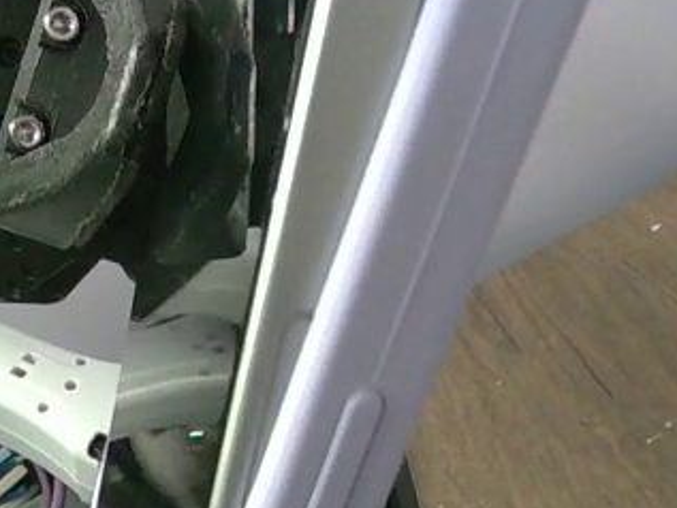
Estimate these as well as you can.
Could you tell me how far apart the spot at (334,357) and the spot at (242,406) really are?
1.0 cm
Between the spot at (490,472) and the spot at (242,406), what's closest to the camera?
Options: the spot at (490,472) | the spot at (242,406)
the spot at (242,406)
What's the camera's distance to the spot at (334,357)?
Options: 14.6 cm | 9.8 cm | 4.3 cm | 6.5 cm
6.5 cm
